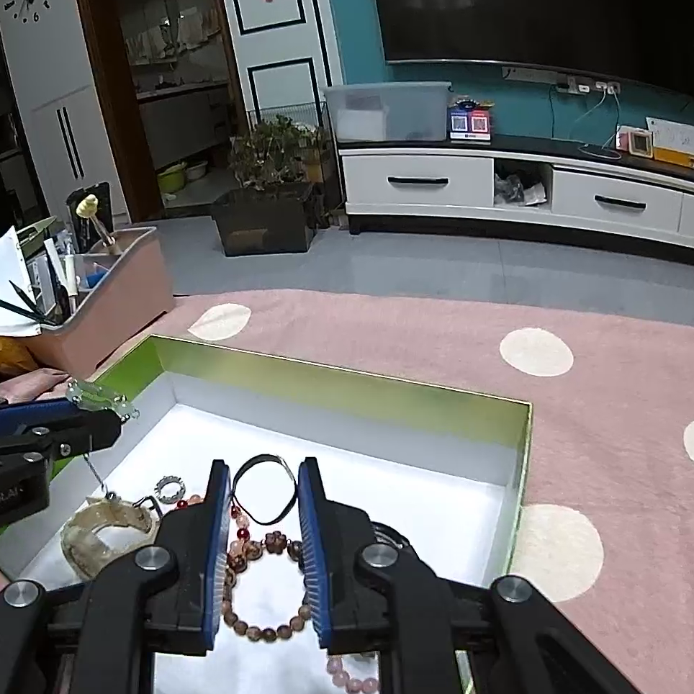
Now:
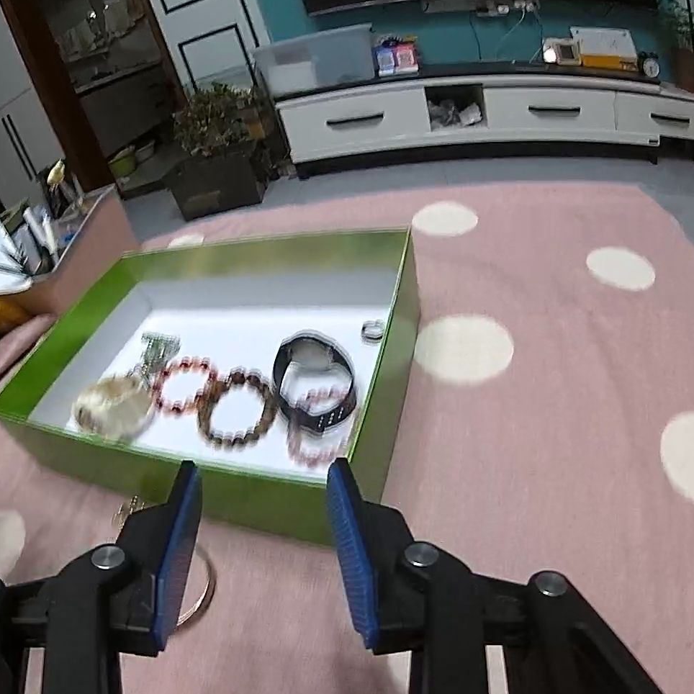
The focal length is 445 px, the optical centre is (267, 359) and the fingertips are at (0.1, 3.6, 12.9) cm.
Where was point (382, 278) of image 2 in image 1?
[473, 450]
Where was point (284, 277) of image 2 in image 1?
[353, 416]
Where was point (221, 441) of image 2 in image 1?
[245, 629]
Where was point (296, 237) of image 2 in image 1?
[368, 375]
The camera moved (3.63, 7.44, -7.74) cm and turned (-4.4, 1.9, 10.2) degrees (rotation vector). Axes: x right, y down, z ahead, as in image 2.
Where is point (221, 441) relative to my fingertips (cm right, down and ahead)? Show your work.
Same point in image 1: (245, 629)
Lens distortion: too large to triangulate
Depth by eye: about 29.3 cm
Right of the camera = (x - centre x) * depth / focal length = (221 - 267) * 29.3 / 445 = -3.0 cm
Down from the camera = (y - centre y) * depth / focal length = (441 - 359) * 29.3 / 445 = 5.4 cm
Offset = (right, down, depth) - fingertips = (-3.0, 5.4, 29.3) - (0.1, 3.6, 12.9) = (-3.1, 1.8, 16.4) cm
If I closed now, would that point be between the fingertips? no
